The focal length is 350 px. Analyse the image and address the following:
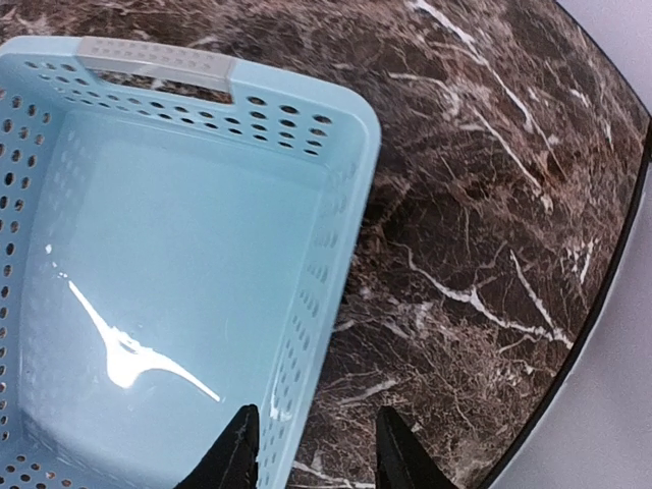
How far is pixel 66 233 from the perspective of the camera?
7.61 inches

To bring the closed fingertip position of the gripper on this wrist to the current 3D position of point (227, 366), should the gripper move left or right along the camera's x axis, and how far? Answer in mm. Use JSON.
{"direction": "left", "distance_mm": 56}

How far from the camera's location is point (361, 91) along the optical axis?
21.8cm

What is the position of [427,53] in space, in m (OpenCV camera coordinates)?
(0.082, -0.142, 0.224)

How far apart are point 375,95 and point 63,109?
0.216 metres

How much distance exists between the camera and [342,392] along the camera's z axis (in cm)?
21.8

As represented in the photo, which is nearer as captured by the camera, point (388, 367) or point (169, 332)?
point (169, 332)

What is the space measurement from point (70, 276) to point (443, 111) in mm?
282

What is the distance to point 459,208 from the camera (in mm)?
227

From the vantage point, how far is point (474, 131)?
0.748 ft

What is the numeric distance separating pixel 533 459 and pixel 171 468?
31.8 centimetres

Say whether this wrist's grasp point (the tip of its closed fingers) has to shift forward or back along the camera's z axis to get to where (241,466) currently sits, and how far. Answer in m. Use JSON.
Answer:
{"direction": "back", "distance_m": 0.023}

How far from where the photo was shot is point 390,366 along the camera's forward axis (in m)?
0.222

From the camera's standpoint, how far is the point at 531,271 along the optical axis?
23.5 cm

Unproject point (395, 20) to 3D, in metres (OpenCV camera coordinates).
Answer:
(0.060, -0.169, 0.221)

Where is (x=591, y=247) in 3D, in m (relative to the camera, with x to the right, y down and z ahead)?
(0.245, 0.001, 0.244)

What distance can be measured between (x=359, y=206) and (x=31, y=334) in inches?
9.60

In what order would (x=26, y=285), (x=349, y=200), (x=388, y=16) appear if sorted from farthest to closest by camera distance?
(x=388, y=16) → (x=26, y=285) → (x=349, y=200)

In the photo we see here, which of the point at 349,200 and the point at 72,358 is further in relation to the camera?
the point at 72,358

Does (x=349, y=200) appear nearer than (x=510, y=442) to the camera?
Yes

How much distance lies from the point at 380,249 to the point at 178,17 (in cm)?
21.8

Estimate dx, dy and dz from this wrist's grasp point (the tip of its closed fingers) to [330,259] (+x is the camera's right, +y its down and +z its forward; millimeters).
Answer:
(5, -46, 45)

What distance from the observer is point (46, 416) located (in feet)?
0.624

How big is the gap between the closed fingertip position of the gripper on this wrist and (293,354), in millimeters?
69

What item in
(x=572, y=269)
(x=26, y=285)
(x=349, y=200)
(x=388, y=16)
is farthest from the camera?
(x=572, y=269)

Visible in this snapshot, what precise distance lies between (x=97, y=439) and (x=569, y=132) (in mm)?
457

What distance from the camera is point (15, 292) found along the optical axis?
7.03 inches
